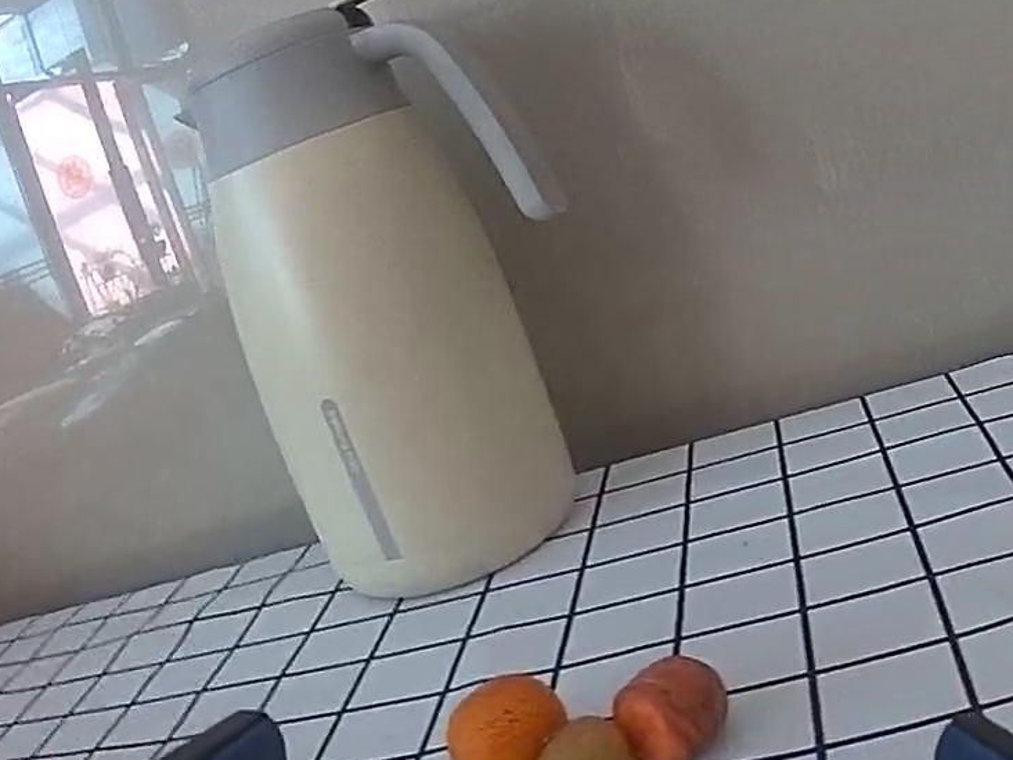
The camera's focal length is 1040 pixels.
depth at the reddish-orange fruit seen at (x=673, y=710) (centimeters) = 29.3
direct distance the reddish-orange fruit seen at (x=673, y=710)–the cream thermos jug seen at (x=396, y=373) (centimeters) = 21.5
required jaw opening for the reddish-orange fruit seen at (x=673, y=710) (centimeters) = 3.3
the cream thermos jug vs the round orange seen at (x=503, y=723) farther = cream thermos jug
